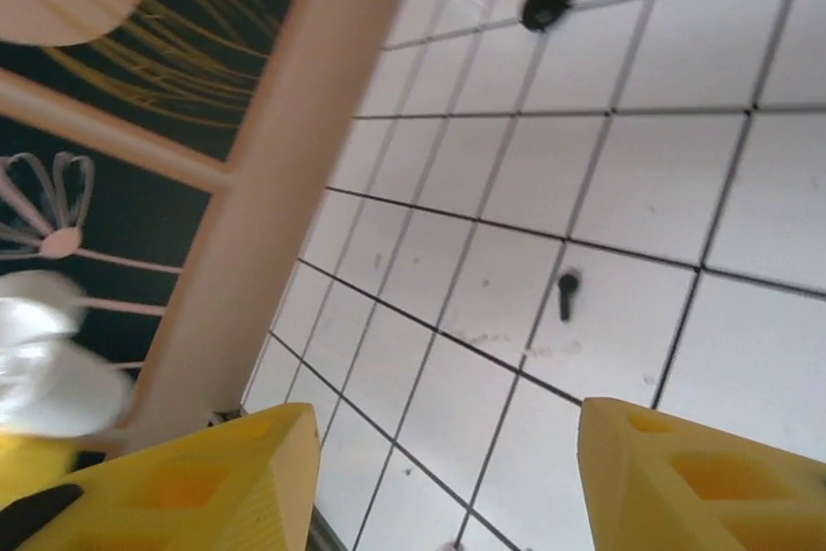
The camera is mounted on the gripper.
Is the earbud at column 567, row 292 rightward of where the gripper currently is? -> yes
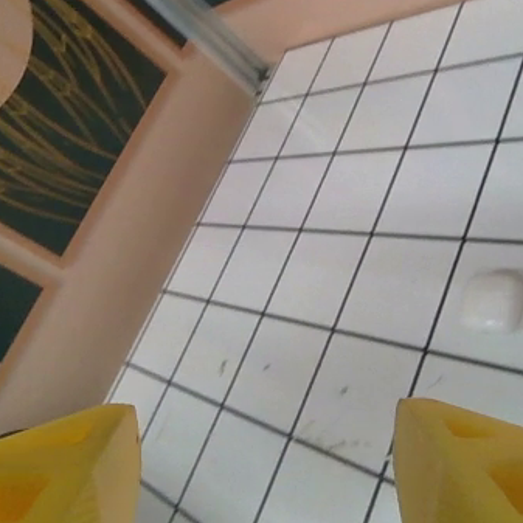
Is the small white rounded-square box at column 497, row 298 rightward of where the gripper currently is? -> yes
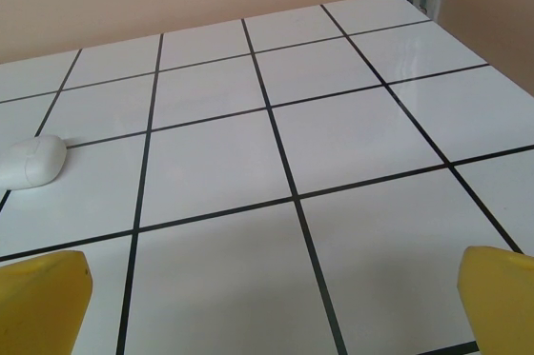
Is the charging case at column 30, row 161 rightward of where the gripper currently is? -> no
